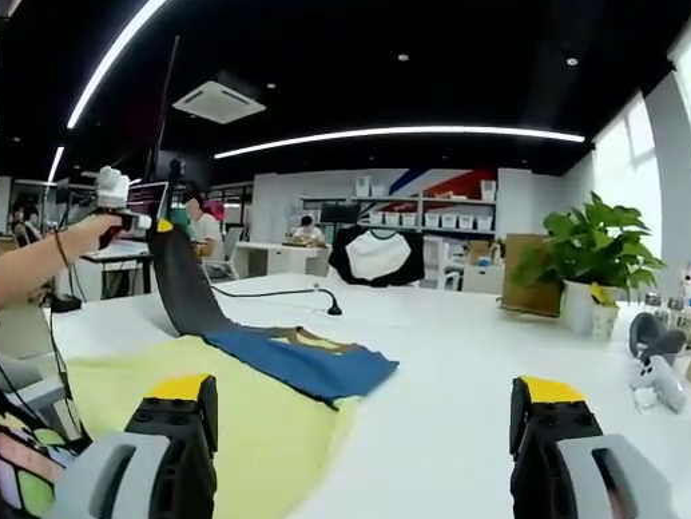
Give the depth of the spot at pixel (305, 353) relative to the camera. 43.4 cm.
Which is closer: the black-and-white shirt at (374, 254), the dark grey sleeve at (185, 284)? The dark grey sleeve.
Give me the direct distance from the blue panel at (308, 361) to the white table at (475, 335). 38.6 cm.
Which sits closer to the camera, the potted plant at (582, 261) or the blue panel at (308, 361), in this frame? The blue panel.
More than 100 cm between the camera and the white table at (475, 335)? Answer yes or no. No.
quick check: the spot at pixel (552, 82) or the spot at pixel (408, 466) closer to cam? The spot at pixel (408, 466).
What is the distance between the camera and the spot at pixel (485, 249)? 289.8 cm.
